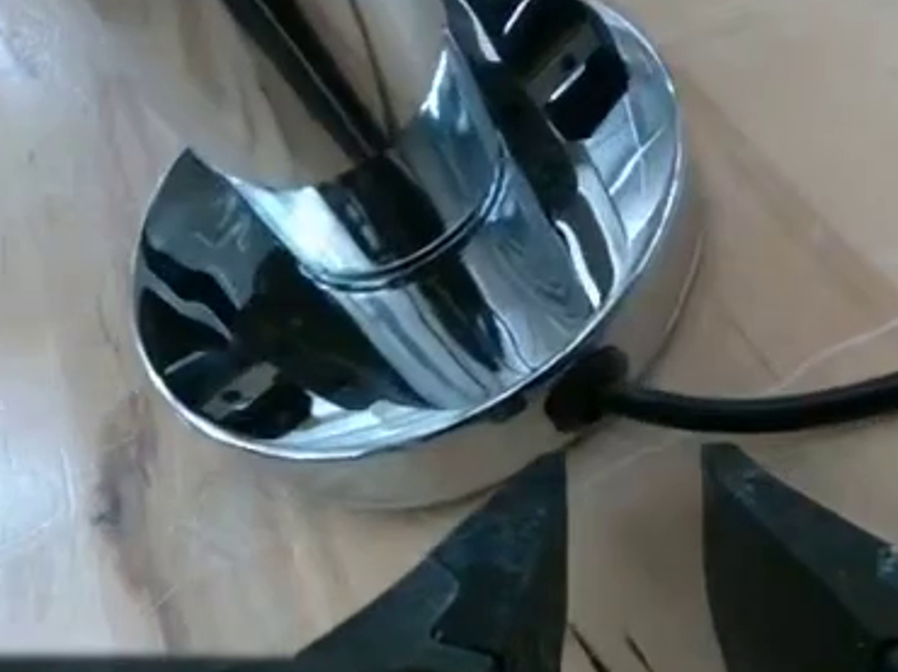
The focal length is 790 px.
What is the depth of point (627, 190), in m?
0.112
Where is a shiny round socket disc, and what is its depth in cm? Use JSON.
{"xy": [374, 382], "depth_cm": 10.8}
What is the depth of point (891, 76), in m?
0.127
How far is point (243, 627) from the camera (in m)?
0.123
